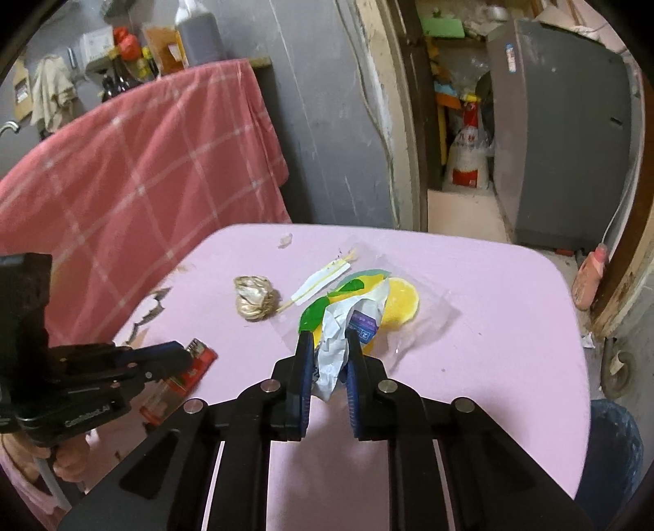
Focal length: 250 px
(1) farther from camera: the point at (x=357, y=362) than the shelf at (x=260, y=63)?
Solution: No
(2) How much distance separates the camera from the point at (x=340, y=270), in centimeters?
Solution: 22.2 centimeters
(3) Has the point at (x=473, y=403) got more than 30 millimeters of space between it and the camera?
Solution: Yes
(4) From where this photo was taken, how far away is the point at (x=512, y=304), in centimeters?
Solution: 14.7 centimeters
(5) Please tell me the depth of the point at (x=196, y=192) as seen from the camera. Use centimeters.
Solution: 33.0 centimeters
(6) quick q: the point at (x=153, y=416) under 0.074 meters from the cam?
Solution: No
